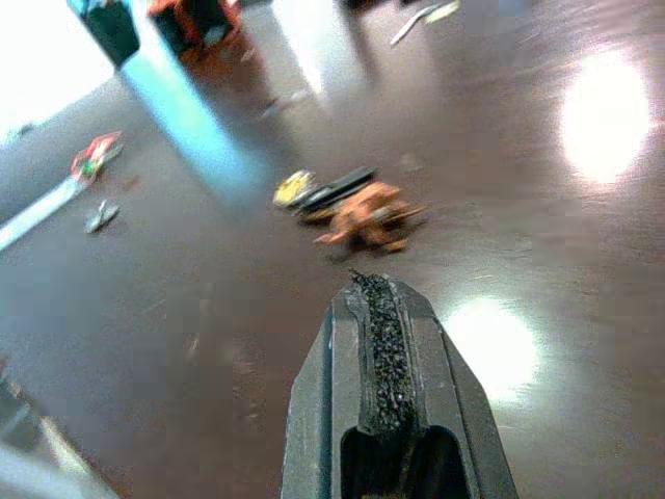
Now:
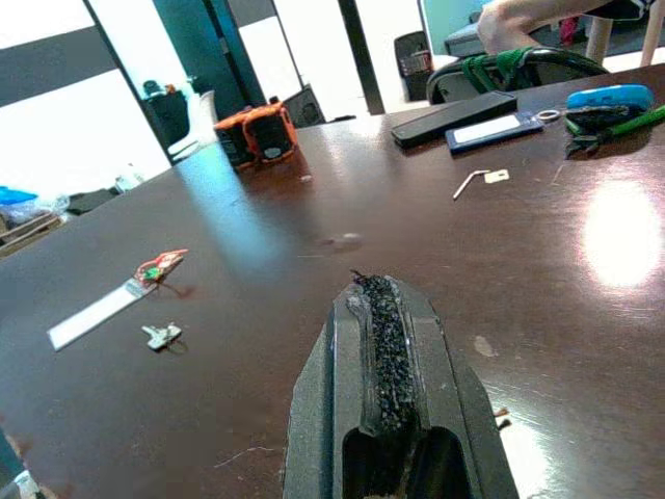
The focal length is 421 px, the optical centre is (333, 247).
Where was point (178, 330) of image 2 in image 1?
[115, 207]
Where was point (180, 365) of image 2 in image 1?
[115, 238]
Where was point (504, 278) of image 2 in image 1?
[440, 99]
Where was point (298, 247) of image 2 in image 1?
[237, 116]
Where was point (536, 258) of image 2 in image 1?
[475, 75]
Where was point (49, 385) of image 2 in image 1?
out of view
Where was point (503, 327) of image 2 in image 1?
[434, 142]
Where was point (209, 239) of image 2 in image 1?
[149, 128]
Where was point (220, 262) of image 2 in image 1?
[159, 145]
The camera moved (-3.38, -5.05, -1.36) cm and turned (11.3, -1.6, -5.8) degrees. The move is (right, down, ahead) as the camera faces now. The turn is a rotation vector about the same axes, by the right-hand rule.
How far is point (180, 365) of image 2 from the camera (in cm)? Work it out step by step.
Match in image 1: (115, 238)
Lens distortion: small
Without the rotation = (115, 238) rotated by (-11.3, 1.6, 5.8) degrees = (125, 300)
Shift in y = 300 - 365 = -65 px
Pixels from centre = 300 - 247 = 53 px
Depth = (focal length · move down - pixels from centre · move ahead) / shift = (421 · (-5.05) - 53 · (-1.36)) / (-65) = (-2126.05 - (-72.08)) / (-65) = -2053.97 / (-65) = 31.6 cm
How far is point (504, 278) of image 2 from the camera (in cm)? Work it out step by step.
Match in image 1: (440, 99)
Lens distortion: small
Without the rotation = (440, 99) rotated by (-11.3, 1.6, 5.8) degrees = (457, 198)
Shift in y = 198 - 278 = -80 px
Pixels from centre = 198 - 247 = -49 px
Depth = (focal length · move down - pixels from centre · move ahead) / shift = (421 · (-5.05) - (-49) · (-1.36)) / (-80) = (-2126.05 - 66.64) / (-80) = -2192.69 / (-80) = 27.4 cm
